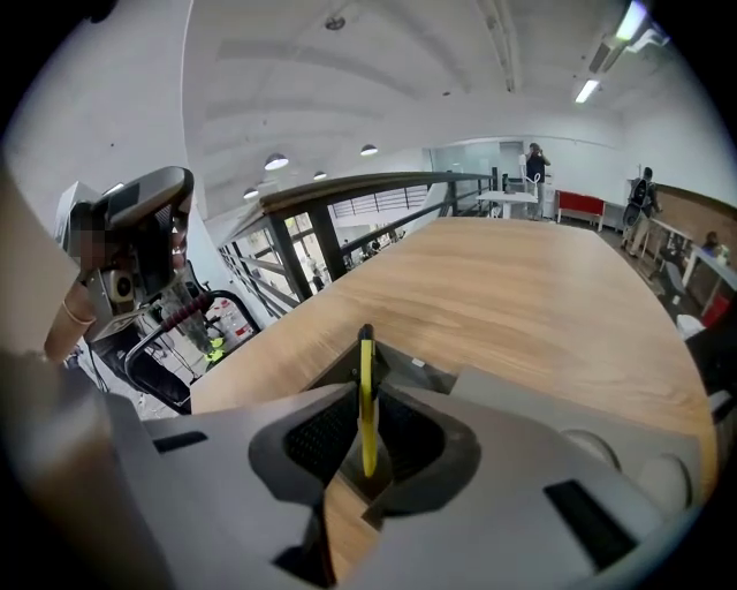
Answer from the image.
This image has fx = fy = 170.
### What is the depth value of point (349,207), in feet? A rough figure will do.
The range from the camera to point (349,207) is 25 ft.

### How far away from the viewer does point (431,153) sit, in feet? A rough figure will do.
Looking through the camera, point (431,153) is about 17 ft away.

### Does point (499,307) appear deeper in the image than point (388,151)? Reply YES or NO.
NO

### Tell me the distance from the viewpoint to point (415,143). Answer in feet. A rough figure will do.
Seen from the camera, point (415,143) lies at a depth of 15 ft.

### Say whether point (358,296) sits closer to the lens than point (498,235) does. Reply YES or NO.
YES

